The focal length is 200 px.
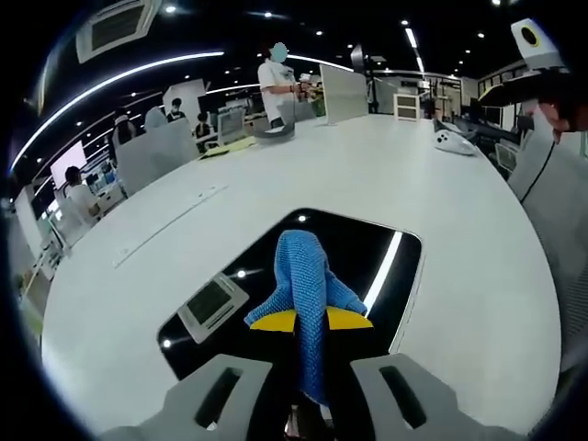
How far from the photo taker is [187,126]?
2.695 ft

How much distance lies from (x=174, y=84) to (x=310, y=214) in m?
6.18

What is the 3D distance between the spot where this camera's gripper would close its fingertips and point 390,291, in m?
0.07

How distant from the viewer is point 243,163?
522 millimetres

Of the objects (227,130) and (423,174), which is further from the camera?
(227,130)

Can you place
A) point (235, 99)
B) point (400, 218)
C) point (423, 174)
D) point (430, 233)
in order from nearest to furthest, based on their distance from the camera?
point (430, 233), point (400, 218), point (423, 174), point (235, 99)

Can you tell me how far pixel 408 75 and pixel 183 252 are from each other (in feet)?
24.10

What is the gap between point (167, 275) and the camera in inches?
7.28

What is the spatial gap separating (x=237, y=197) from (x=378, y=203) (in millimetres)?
231

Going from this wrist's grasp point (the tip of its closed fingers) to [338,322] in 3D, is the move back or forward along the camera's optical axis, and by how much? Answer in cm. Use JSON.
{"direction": "back", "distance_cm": 4.0}

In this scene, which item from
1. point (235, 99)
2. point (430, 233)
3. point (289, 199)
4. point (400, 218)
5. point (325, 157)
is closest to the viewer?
point (430, 233)

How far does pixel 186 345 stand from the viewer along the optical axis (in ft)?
0.36

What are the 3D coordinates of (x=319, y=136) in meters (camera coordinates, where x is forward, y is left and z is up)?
(0.685, -0.053, 0.336)

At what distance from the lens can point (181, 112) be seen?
2.94 metres

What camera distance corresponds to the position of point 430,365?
0.08 meters

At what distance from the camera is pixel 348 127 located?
2.725 ft

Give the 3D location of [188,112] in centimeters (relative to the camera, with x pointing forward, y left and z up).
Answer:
(400.1, 323.4, 311.6)

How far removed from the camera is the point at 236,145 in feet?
2.68

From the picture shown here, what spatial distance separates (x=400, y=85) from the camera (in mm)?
4590

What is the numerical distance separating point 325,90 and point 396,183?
87.7 centimetres

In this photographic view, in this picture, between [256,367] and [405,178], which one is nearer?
[256,367]

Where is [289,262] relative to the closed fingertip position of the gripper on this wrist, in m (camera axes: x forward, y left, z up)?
(0.008, 0.008, 0.025)

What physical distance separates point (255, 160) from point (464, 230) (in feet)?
1.69

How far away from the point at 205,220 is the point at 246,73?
20.982 ft

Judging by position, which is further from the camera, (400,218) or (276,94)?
(276,94)

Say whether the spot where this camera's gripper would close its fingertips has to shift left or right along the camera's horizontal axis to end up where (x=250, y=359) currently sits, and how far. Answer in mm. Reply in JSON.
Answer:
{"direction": "left", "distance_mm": 18}

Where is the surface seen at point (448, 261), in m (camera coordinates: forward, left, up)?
(0.146, -0.137, -0.035)
